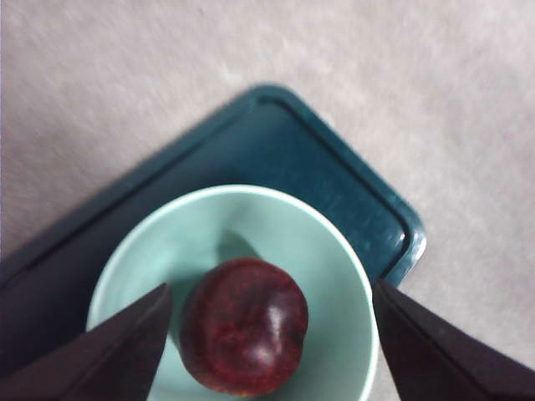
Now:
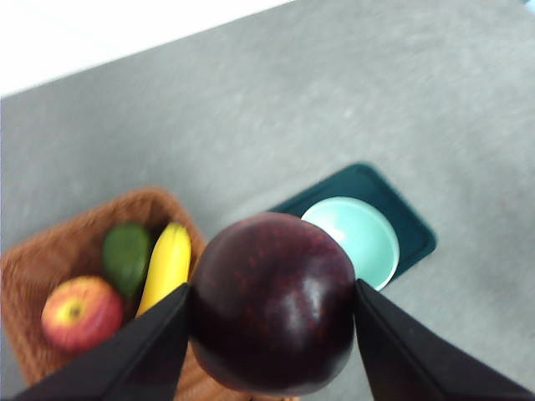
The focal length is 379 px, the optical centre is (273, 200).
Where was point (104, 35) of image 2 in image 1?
out of view
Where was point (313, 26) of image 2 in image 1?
out of view
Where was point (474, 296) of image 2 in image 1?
[498, 326]
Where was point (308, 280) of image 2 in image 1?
moved
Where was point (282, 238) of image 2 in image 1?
moved
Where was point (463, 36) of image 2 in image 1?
out of view
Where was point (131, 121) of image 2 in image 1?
out of view
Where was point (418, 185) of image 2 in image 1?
[375, 119]
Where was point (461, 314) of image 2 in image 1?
hidden
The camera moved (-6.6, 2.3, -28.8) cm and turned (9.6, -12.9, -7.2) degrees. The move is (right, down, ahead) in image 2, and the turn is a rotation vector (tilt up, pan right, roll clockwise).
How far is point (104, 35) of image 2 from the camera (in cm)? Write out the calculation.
Same point in image 1: out of view, so can't triangulate
Depth by eye ≈ 56.6 cm
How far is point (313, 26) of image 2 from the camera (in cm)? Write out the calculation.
Same point in image 1: out of view, so can't triangulate
Depth by eye ≈ 71.1 cm
